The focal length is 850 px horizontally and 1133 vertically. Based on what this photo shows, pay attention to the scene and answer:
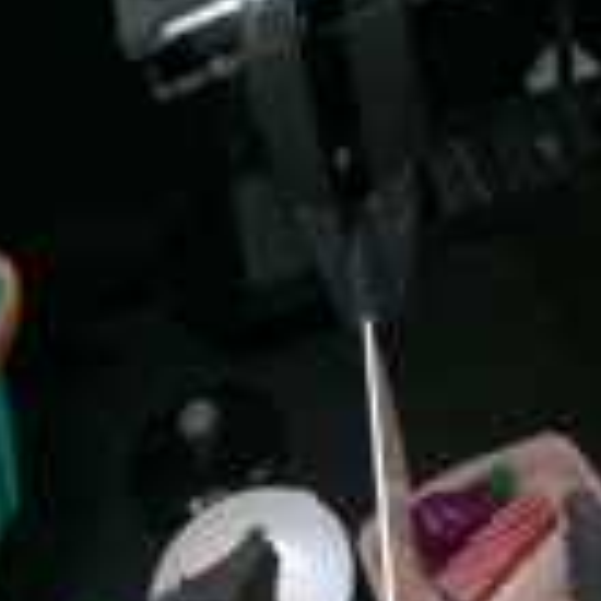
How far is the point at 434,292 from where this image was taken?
27.36 inches

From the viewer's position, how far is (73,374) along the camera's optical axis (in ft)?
2.390

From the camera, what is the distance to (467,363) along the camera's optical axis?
0.625m

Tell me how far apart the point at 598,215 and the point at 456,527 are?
341 millimetres

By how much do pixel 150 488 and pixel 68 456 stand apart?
0.094 m

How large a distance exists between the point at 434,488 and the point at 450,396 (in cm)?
8.5

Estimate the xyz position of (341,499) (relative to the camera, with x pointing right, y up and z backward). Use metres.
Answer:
(0.027, -0.099, -0.556)

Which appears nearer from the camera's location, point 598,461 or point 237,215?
point 598,461

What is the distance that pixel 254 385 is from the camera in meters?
0.662

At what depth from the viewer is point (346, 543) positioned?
49.1 cm

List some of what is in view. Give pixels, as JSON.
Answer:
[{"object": "card", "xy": [390, 532]}]

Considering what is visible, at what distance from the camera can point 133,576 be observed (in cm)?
55.1

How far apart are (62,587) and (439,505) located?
0.253 m

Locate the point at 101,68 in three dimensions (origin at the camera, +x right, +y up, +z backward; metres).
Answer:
(-0.190, 0.166, -0.867)

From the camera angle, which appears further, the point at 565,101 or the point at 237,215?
the point at 565,101

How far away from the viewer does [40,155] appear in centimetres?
88.6

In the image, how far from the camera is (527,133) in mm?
863

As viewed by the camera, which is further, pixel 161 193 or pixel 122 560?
pixel 161 193
